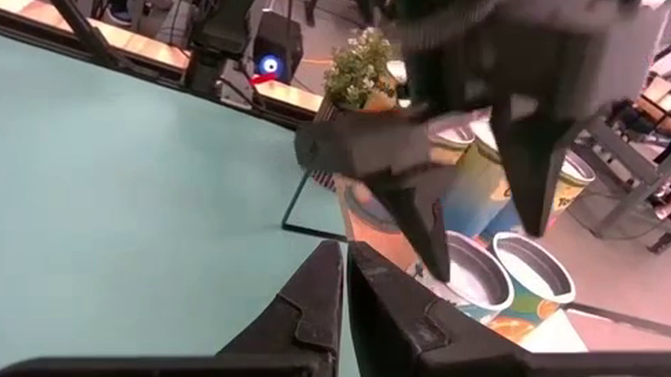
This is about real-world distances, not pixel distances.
straight-line distance the spot at pixel (113, 69) to the spot at pixel (327, 320) ... 0.730 meters
closest to lens, the spot at pixel (113, 69) or the spot at pixel (497, 54) ... the spot at pixel (497, 54)
the spot at pixel (201, 257) distance from viewpoint ... 0.467 meters
